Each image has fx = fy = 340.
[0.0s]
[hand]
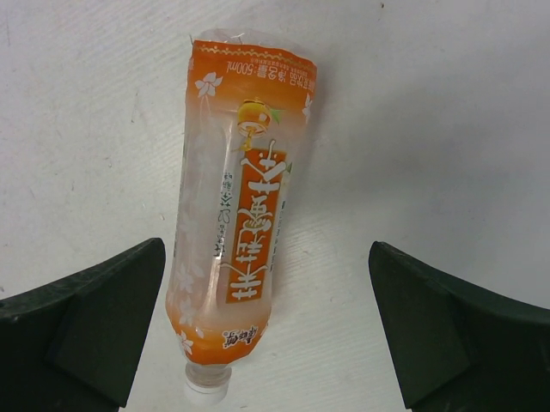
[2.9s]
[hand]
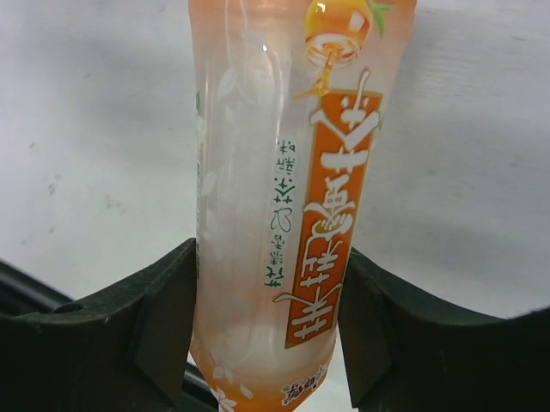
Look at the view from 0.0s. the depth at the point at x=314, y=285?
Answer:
232 millimetres.
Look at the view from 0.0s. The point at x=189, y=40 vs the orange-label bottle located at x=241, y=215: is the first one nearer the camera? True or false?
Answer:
False.
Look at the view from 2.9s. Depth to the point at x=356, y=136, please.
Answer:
86 millimetres.
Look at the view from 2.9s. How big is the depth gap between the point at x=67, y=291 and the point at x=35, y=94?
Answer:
47 millimetres.
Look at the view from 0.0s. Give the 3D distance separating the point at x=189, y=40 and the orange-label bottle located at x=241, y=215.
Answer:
119 millimetres.
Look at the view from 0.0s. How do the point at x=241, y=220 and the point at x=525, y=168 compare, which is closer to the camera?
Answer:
The point at x=241, y=220.
